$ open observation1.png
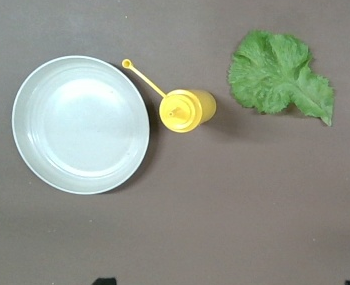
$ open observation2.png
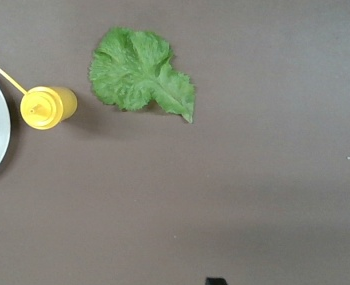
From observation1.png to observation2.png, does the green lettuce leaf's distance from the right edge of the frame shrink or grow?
grow

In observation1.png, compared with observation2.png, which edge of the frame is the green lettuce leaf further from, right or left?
left

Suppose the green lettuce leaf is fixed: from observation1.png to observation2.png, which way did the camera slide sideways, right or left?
right

